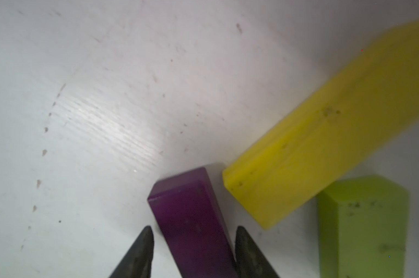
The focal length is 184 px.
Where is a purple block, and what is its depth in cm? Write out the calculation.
Position in the image: (191, 230)
Edge pixels: (167, 244), (225, 224)
Span in pixels = sqrt((225 - 167)**2 + (244 - 224)**2) = 61 px
Real span ~ 2.8 cm
Depth = focal length * real span / span in pixels = 184 * 2.8 / 61 = 8.4 cm
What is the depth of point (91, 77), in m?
0.085
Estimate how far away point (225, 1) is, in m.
0.075
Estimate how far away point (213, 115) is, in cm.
8.7
